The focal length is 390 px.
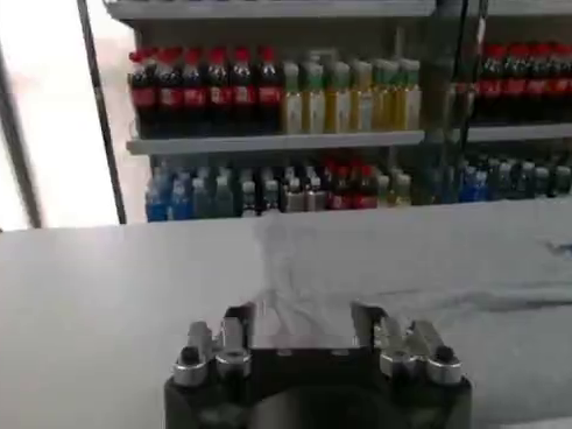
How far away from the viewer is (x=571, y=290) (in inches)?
11.54

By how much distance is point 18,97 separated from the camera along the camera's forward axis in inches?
63.38

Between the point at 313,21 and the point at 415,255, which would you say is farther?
the point at 313,21

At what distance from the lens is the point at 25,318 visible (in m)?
0.27

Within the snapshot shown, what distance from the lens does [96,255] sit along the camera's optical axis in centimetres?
34.9

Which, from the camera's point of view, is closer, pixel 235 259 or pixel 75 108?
pixel 235 259

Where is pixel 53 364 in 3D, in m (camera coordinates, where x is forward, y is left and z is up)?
(0.228, 0.141, -0.090)

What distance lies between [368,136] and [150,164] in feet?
2.64

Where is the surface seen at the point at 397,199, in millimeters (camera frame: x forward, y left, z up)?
(1268, -367, 47)

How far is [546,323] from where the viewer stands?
25.9 cm

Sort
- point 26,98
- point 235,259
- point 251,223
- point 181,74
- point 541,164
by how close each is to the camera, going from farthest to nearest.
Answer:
point 26,98 > point 541,164 > point 181,74 > point 251,223 > point 235,259

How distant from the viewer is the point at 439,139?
111.9 centimetres

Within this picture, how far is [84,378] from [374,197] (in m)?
1.12

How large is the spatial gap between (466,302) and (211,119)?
3.214 feet

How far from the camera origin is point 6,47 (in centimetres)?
153.3

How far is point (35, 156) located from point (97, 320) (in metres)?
1.78

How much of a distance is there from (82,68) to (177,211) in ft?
2.89

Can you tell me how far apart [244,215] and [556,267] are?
3.159 feet

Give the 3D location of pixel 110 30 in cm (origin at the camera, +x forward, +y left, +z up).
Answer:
(153.2, 70.6, 73.5)

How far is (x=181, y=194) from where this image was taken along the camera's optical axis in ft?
3.85

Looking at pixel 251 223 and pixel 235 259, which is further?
pixel 251 223

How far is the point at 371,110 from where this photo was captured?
45.26 inches

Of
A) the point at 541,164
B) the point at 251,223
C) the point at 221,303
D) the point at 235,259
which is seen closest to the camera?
the point at 221,303
